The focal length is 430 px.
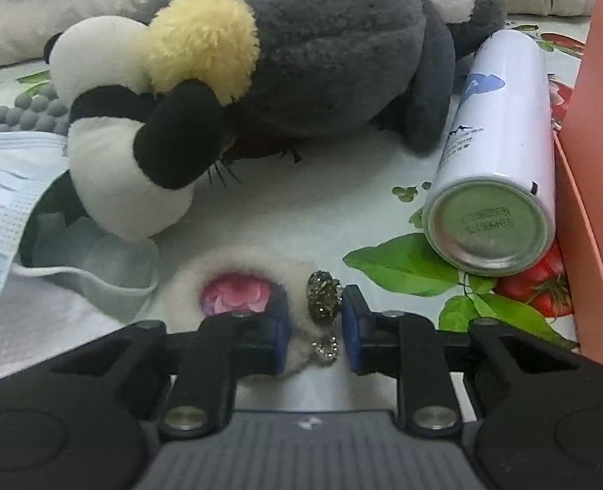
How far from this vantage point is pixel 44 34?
13.32 inches

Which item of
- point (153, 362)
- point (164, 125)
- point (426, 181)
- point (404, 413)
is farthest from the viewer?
point (426, 181)

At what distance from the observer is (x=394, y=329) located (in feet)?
0.345

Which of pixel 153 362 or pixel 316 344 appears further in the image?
pixel 316 344

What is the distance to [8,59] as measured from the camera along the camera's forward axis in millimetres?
341

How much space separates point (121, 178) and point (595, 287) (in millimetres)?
193

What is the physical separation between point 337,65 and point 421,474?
156mm

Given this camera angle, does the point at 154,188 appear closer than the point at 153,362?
No

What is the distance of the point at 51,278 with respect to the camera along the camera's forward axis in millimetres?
152

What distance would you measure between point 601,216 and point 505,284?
5.5cm

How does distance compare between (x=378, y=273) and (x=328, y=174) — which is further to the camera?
(x=328, y=174)

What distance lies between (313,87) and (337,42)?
0.072ft

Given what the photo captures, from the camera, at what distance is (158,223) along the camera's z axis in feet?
0.535

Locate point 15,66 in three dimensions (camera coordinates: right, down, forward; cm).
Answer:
(-30.0, -17.4, 34.0)

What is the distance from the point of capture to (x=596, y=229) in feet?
0.502

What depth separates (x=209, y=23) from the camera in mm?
140

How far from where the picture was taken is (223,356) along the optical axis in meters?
0.086

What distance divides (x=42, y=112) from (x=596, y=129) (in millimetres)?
290

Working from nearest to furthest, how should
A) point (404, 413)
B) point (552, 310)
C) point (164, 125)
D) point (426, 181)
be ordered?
point (404, 413)
point (164, 125)
point (552, 310)
point (426, 181)

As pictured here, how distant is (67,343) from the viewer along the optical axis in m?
0.147

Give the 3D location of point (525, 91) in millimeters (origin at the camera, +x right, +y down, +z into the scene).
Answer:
(123, -81, 198)

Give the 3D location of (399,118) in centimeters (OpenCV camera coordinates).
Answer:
(5.9, -7.5, 24.2)
